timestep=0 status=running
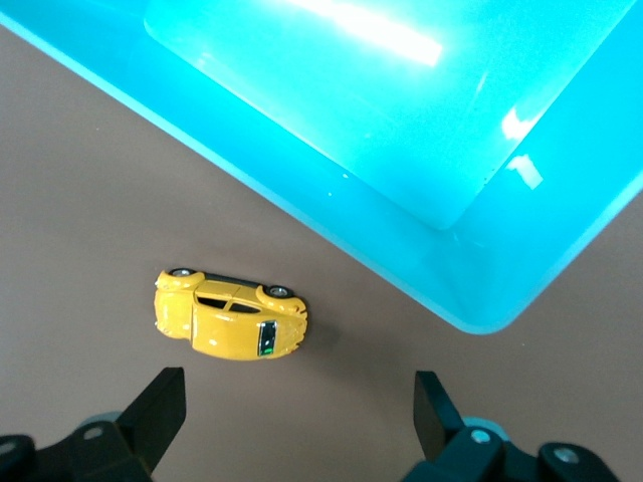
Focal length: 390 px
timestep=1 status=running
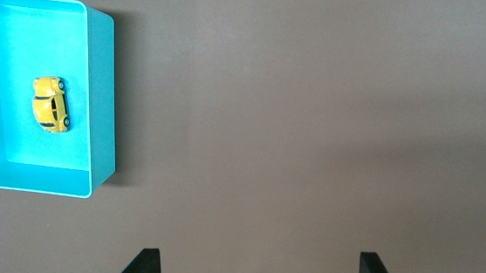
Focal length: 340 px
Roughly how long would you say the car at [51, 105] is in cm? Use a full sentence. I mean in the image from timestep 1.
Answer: Tip to tip, the car at [51, 105] measures about 10.1 cm.
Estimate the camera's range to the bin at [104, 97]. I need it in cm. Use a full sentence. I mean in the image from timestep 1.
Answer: The estimated depth of the bin at [104, 97] from the camera is 59.3 cm.
